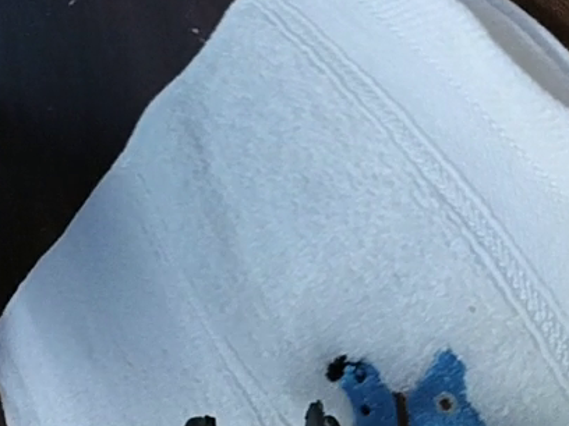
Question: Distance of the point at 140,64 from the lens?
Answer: Approximately 0.159 metres.

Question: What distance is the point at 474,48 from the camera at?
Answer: Estimated at 0.084 metres.

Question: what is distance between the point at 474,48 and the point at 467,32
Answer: Looks like 0.004 metres.

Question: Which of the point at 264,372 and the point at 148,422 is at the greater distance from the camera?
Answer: It would be the point at 148,422.

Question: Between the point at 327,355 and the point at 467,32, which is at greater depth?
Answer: The point at 327,355 is deeper.

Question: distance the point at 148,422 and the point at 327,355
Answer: ~0.071 metres

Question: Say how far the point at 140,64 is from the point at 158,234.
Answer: 0.065 metres

